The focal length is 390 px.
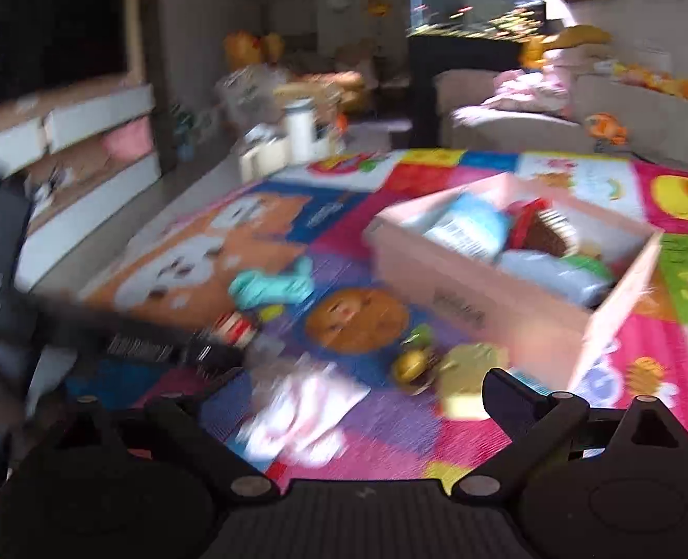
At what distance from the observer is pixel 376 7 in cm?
461.0

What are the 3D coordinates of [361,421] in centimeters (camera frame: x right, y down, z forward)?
(1.0, 8.7, 22.8)

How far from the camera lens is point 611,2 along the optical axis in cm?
129.7

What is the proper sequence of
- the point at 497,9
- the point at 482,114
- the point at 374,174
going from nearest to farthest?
the point at 374,174
the point at 482,114
the point at 497,9

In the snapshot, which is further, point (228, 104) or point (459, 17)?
point (459, 17)

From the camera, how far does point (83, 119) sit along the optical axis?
5.749 feet

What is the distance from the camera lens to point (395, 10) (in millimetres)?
4586

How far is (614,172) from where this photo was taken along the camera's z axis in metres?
0.49

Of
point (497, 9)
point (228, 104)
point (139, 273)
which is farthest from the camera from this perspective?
point (497, 9)

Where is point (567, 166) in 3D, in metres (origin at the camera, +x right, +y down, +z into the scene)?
(0.358, -0.184, 0.533)

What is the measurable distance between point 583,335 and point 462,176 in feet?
1.35

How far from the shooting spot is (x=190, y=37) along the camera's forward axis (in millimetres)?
2982

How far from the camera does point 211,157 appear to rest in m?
3.11

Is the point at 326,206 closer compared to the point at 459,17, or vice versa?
the point at 326,206

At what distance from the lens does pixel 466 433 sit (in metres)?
0.21

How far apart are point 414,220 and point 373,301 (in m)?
0.08

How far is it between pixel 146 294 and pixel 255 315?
0.13 m

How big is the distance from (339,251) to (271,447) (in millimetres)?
249

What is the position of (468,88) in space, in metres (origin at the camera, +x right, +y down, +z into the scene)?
(0.722, -1.137, 2.012)

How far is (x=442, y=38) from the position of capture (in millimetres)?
2065

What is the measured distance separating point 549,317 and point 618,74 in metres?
1.89

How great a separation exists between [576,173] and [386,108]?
3911 mm

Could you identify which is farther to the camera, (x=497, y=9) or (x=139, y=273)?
(x=497, y=9)
